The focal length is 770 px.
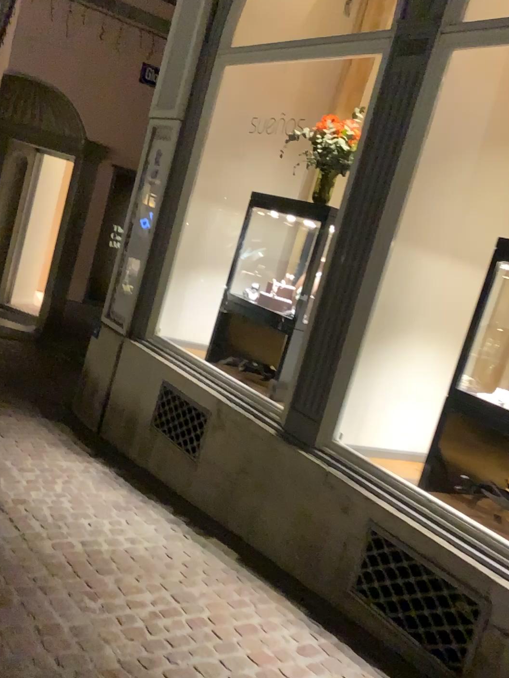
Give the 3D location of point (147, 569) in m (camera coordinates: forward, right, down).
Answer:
(3.39, -0.47, 1.02)

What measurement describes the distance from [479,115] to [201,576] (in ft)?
8.41

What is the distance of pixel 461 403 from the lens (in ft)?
11.2

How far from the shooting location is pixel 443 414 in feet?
11.4

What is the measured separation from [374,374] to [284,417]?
55 cm

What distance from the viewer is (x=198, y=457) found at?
178 inches

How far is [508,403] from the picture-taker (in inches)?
128

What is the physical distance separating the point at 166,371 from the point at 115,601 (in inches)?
83.3

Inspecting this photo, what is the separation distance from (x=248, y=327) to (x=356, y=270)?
116 cm

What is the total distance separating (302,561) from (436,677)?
930mm

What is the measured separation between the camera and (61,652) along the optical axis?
2555 mm

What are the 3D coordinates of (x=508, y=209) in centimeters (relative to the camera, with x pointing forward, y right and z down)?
(394, 131, -67)

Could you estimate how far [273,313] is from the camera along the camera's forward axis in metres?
4.66

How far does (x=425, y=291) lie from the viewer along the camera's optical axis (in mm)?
3836

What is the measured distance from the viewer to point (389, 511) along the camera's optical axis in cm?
320

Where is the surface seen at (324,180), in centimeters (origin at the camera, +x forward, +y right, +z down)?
(484, 44, -100)

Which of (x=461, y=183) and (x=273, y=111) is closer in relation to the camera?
(x=461, y=183)

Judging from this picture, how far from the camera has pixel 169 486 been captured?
179 inches

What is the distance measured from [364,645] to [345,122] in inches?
120
